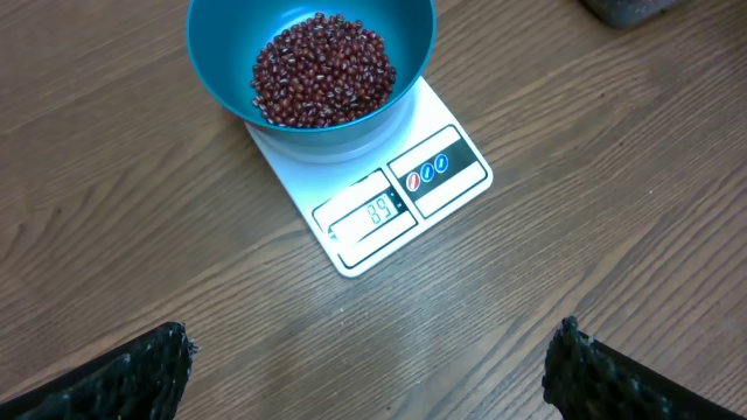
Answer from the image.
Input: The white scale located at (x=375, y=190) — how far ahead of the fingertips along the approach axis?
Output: About 8.5 inches along the axis.
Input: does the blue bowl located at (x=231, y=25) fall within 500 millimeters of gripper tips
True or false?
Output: True
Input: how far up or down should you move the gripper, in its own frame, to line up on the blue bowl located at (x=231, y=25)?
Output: Go 2.9 inches up.
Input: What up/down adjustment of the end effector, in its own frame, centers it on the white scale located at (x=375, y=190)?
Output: It's 1.9 inches down in the gripper's frame.
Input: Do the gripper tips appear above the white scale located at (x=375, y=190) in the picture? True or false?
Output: False.
